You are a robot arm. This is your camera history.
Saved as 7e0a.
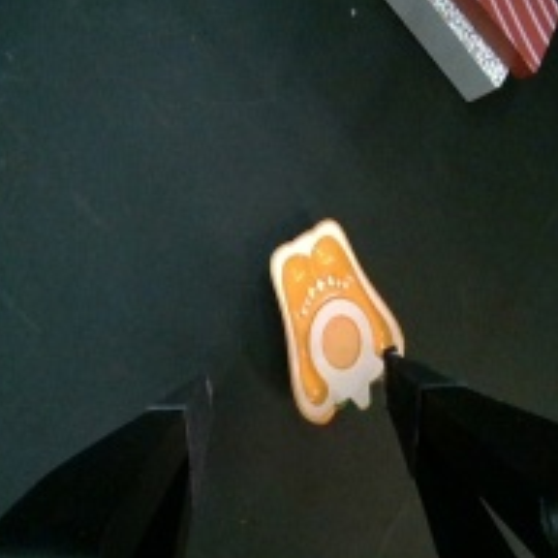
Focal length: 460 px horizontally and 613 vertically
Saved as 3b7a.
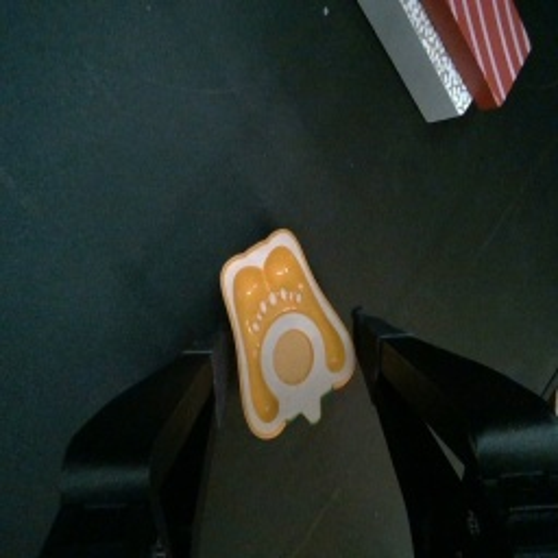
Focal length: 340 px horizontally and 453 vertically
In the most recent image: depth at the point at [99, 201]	4.8 inches
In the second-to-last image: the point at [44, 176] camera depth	7.1 inches
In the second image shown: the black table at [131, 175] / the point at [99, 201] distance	0.5 inches
